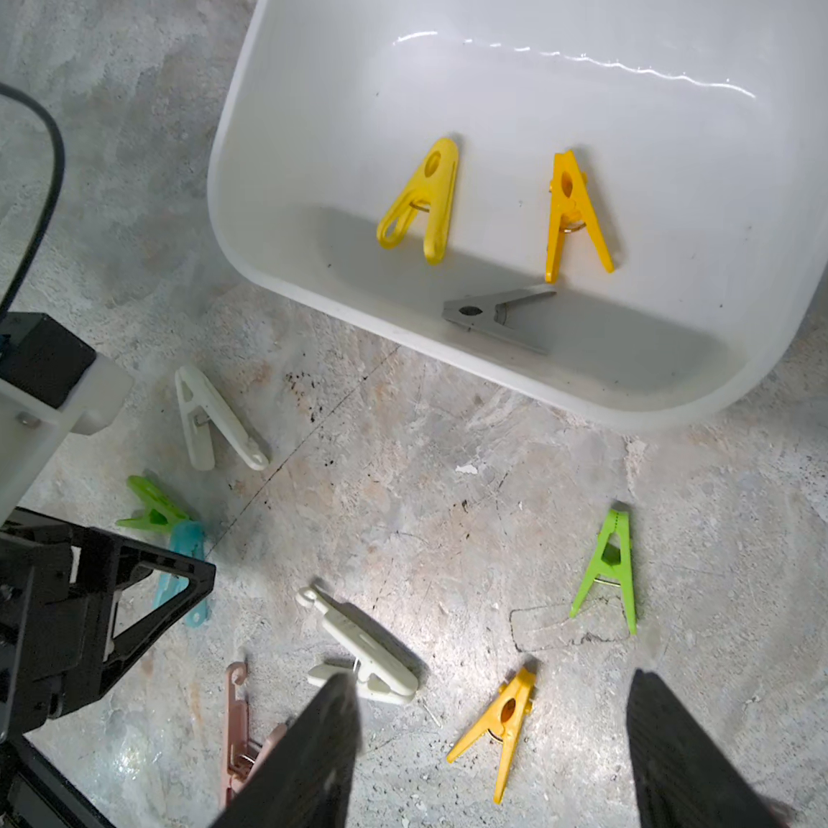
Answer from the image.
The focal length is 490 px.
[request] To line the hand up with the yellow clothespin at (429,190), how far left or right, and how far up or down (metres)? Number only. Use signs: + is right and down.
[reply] [-0.029, -0.078]
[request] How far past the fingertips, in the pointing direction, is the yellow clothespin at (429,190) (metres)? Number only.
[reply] 0.203
